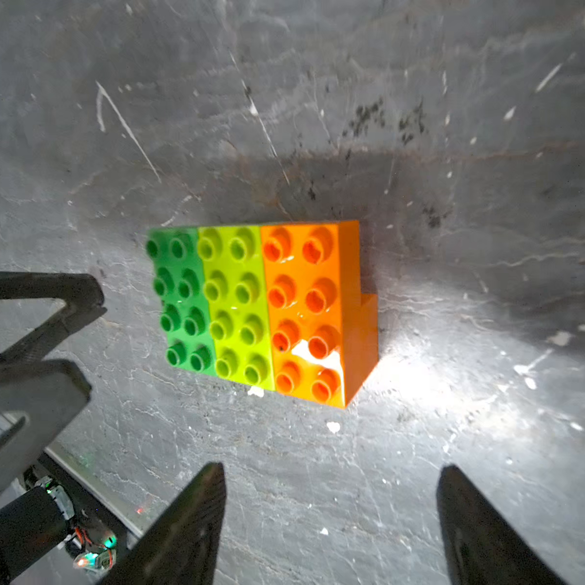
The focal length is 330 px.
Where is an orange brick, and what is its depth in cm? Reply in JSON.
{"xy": [321, 313], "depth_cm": 11.3}
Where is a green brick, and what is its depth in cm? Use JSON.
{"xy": [230, 246], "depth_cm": 12.4}
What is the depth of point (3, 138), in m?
0.25
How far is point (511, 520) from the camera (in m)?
0.14
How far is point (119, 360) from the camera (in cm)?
25.7
